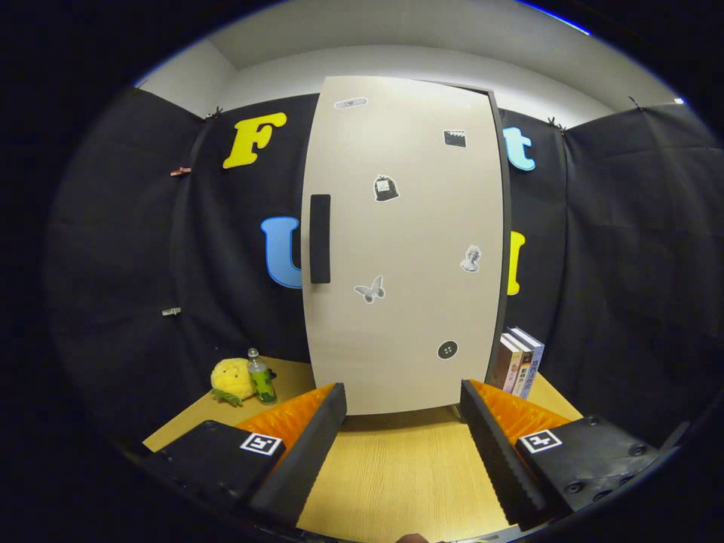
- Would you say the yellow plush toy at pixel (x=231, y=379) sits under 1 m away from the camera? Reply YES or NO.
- YES.
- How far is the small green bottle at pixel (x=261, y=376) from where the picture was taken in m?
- Around 0.54 m.
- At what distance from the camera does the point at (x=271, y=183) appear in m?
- 0.80 m or so.
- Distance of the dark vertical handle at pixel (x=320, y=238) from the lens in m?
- Somewhere near 0.32 m.
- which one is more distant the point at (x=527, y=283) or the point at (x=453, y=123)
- The point at (x=527, y=283), by depth.
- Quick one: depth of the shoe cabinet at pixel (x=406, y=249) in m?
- 0.35 m.
